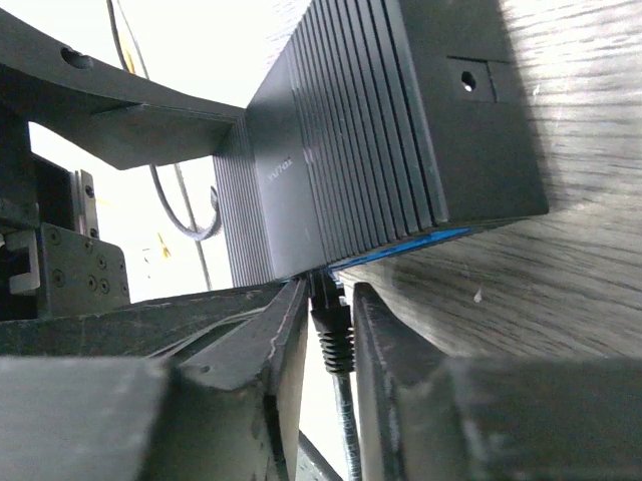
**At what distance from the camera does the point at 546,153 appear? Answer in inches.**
4 inches

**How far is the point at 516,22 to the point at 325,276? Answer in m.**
0.09 meters

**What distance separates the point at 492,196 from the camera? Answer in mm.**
85 millimeters

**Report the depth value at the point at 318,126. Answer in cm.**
11 centimeters

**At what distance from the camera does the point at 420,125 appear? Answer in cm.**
8 centimeters

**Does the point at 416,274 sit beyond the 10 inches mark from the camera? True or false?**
false

